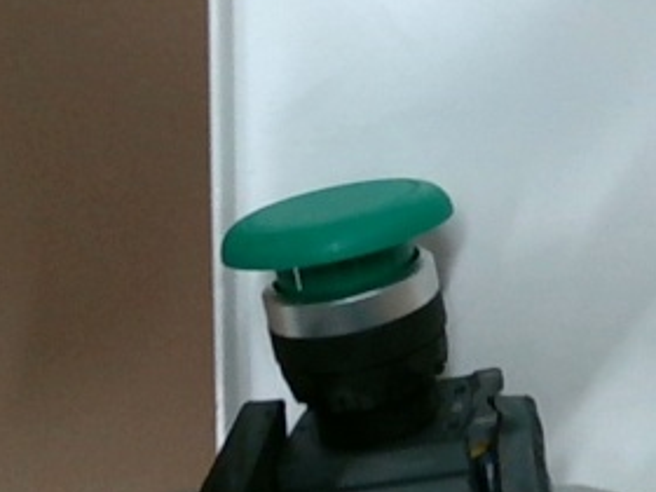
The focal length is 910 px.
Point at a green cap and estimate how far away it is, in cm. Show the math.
Position in the image: (333, 242)
Endpoints: (240, 268), (450, 211)
Span in pixels = √((450 − 240)² + (268 − 211)²) = 218 px
True span ≈ 3.5 cm
Distance = focal length × true span ÷ span in pixels = 910 × 3.5 ÷ 218 = 14.6 cm
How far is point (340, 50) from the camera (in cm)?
18.3
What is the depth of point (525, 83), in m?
0.184
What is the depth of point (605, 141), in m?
0.185
